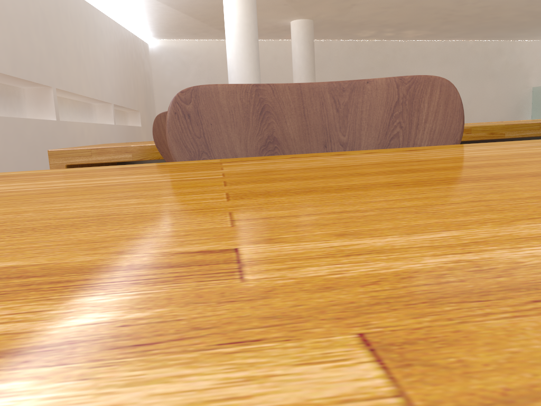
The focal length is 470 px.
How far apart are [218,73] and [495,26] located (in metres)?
5.82

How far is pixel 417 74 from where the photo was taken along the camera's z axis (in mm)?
10747

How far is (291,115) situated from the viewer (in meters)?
0.61

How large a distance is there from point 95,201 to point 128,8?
8173mm

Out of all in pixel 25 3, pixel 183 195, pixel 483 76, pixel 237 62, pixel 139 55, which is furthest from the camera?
pixel 483 76

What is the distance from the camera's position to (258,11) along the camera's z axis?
7996 millimetres

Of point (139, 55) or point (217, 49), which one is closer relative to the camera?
point (139, 55)

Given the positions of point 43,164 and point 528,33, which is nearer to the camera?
point 43,164

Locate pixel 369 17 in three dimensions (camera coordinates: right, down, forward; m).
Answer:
(1.84, -3.45, 8.73)

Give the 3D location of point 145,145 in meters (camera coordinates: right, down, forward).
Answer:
(-0.39, -0.18, 1.44)

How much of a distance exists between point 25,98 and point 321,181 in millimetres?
4068

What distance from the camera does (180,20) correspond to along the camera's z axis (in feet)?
27.3

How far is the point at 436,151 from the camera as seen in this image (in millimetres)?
389

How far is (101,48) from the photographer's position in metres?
5.51

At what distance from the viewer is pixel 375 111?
2.03 feet

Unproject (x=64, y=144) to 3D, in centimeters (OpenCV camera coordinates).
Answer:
(-171, -49, 389)

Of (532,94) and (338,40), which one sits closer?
(338,40)

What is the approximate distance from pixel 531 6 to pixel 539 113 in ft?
11.8

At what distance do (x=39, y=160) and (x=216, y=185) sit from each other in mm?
3512

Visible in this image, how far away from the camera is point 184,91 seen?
58 centimetres

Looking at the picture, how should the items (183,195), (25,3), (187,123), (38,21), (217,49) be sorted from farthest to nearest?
(217,49)
(38,21)
(25,3)
(187,123)
(183,195)

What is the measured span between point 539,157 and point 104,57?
19.7 ft

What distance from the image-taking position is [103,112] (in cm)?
587
